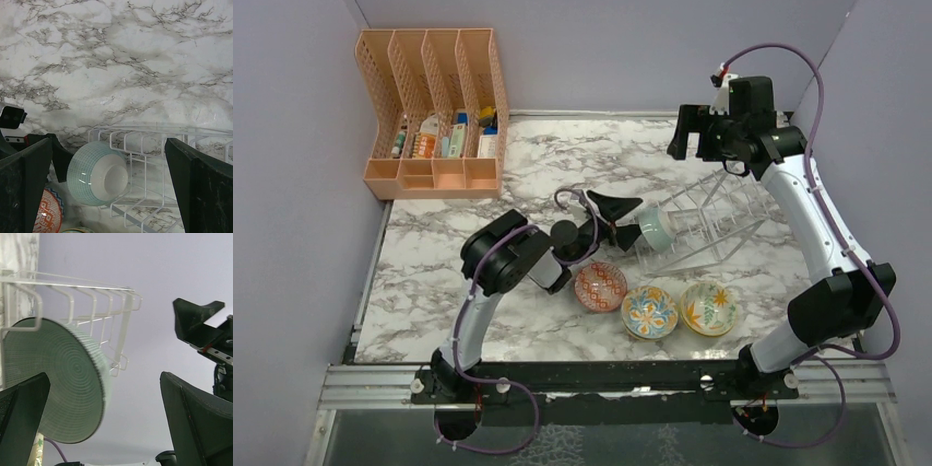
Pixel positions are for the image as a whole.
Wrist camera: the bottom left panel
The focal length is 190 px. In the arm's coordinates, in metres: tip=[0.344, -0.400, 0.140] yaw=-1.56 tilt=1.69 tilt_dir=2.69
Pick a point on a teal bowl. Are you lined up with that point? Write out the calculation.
Teal bowl: pixel (53, 388)
Spot straight below the gripper: (90, 375)
Gap right in the image ~ -0.030 m
Gap up in the image ~ 0.009 m, after correcting for the viewing angle (in raw pixels, the point is below the landing spot)
Image right, in the arm's axes = (cos(yaw), sin(yaw)) = (cos(-1.56), sin(-1.56)) = (0.011, -1.000)
Image up, in the arm's axes = (-sin(yaw), cos(yaw)) = (1.000, 0.011)
Move = gap right * image right + gap up * image up = -0.030 * (0.011, -1.000) + 0.009 * (1.000, 0.011) = (0.009, 0.030) m
Target = tip + move = (0.344, -0.400) + (0.009, 0.030) = (0.353, -0.370) m
Distance to move = sqrt(0.009**2 + 0.030**2) = 0.031 m
Lined up (within 0.02 m)? 0.031 >= 0.02, so no
